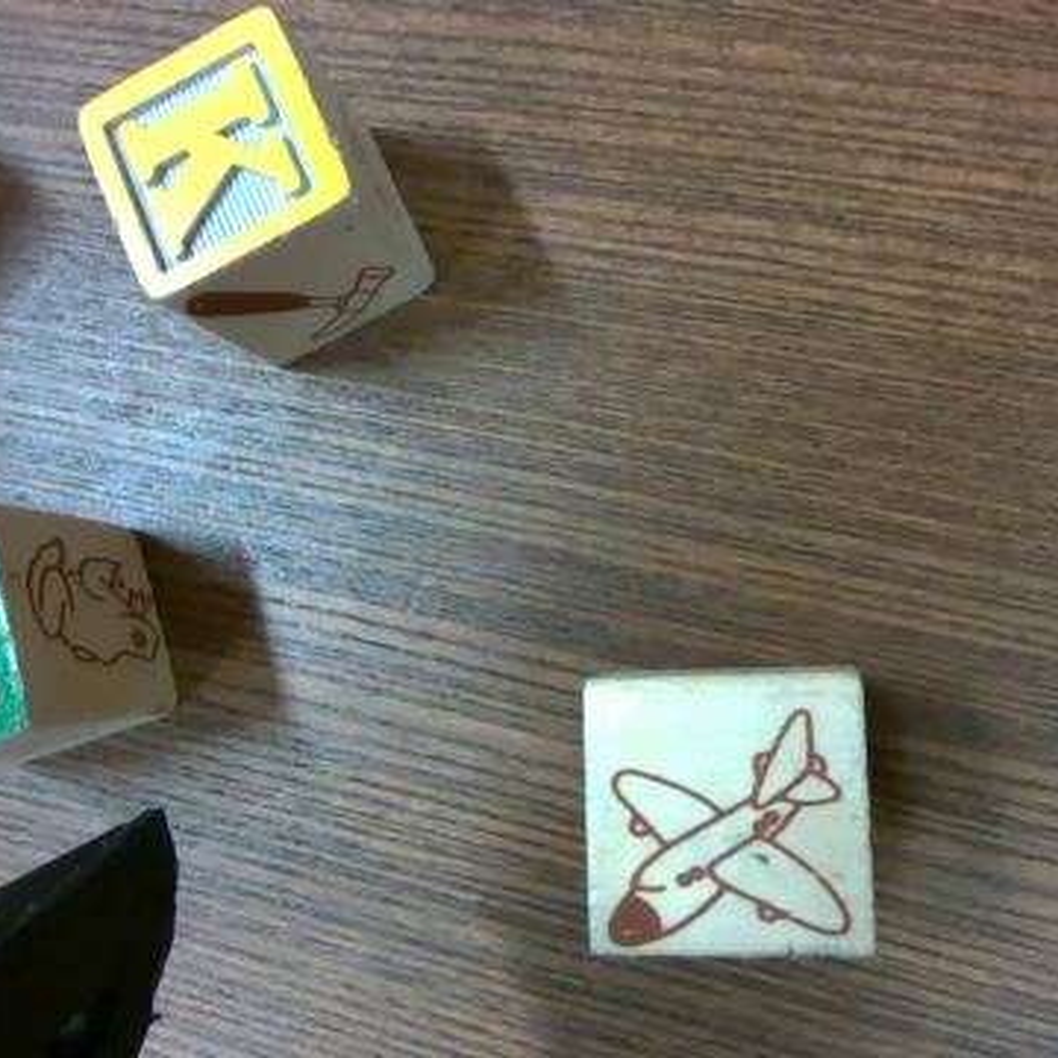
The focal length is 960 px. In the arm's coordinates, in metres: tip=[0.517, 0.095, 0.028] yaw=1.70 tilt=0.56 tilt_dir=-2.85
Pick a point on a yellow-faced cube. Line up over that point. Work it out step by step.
Yellow-faced cube: at (254, 204)
Spot straight below the gripper: (638, 862)
Offset right in the picture ~ -0.048 m
Offset up in the picture ~ 0.075 m
Picture right, in the arm's axes = (cos(yaw), sin(yaw)) = (cos(1.70), sin(1.70)) = (-0.129, 0.992)
Picture up, in the arm's axes = (-sin(yaw), cos(yaw)) = (-0.992, -0.129)
Move = offset right * picture right + offset up * picture up = -0.048 * (-0.129, 0.992) + 0.075 * (-0.992, -0.129) = (-0.068, -0.057) m
Goal = tip + move = (0.517, 0.095) + (-0.068, -0.057) = (0.449, 0.038) m
Length of the move = sqrt((-0.068)**2 + (-0.057)**2) = 0.089 m
Already lined up (within 0.02 m)? 0.089 >= 0.02, so no
